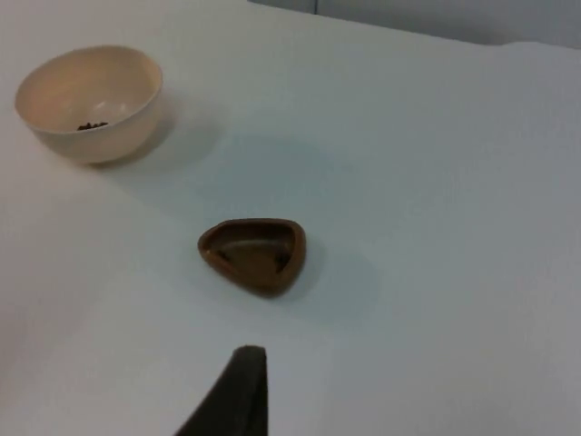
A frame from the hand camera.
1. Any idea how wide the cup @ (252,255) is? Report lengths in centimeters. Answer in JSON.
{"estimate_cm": 8.9}
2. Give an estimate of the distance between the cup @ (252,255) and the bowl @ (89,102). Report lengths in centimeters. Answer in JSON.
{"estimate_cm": 28.2}
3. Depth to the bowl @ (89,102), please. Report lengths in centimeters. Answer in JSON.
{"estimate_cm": 61.6}
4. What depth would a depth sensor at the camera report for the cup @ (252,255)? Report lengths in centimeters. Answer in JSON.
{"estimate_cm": 48.7}
